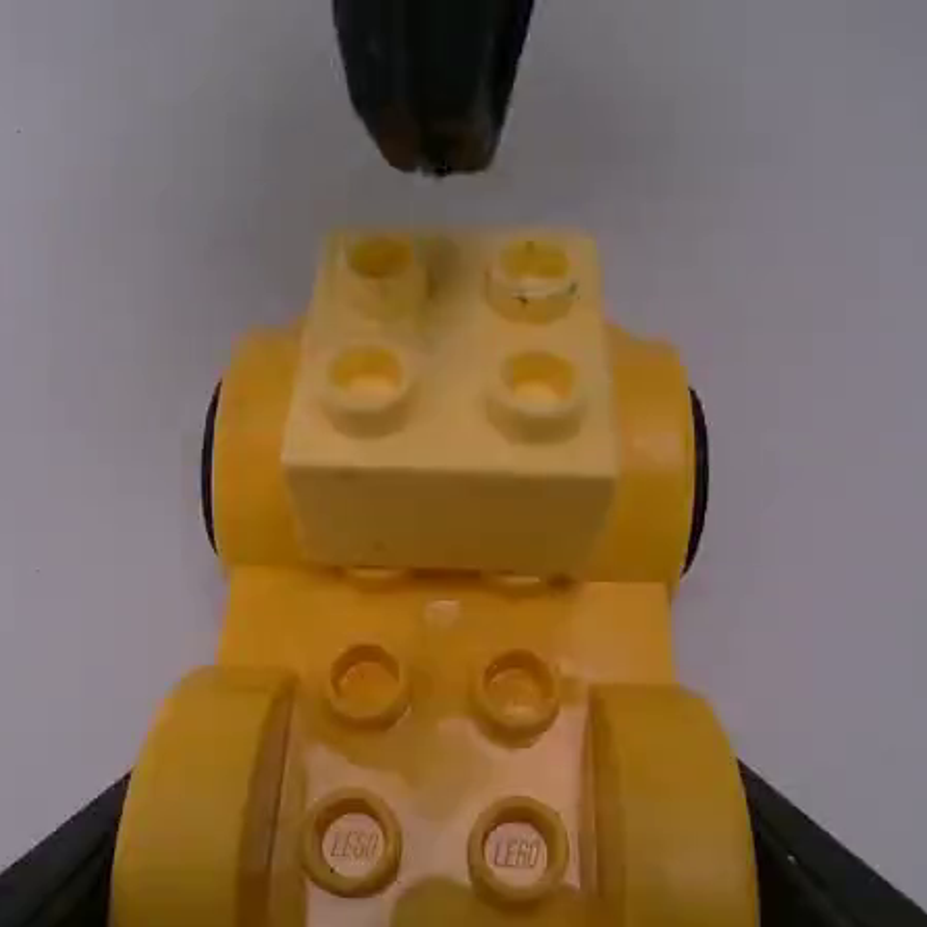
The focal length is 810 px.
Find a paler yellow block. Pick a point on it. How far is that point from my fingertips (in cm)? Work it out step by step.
Where the fingertips would meet: pixel (435, 801), depth ≈ 9.5 cm
Paler yellow block: pixel (447, 395), depth ≈ 8.4 cm
Forward = object depth - fingertip depth = 8.4 - 9.5 = -1.1 cm
Right of the fingertips ≈ 0.1 cm
Down from the fingertips ≈ -4.6 cm
Straight-line distance = √(forward² + right² + down²) = √((-1.1)² + 0.1² + (-4.6)²) = 4.7 cm
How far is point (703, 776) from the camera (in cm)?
7.3
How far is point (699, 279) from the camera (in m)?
0.142
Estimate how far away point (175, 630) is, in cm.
11.0
